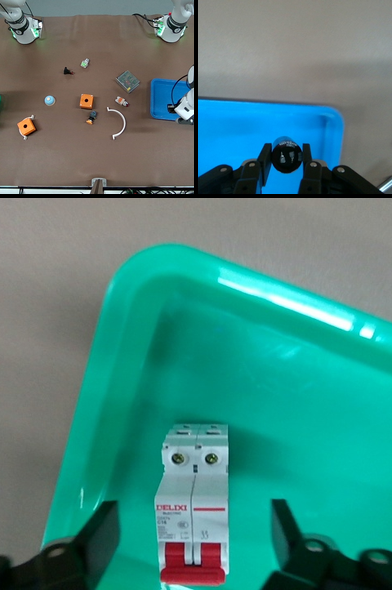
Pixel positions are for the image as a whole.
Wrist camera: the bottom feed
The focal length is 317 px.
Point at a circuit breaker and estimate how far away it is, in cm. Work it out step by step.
Location: (193, 512)
Endpoints: (154, 506), (227, 506)
Apparent span = 227 - 154 = 73 px
Actual span ≈ 3.4 cm
Depth = focal length · actual span / apparent span = 317 · 3.4 / 73 = 14.8 cm
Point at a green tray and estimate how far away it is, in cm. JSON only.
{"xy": [140, 321], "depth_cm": 17.9}
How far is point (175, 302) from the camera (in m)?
0.186
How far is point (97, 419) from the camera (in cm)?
18.1
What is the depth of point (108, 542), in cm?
13.8
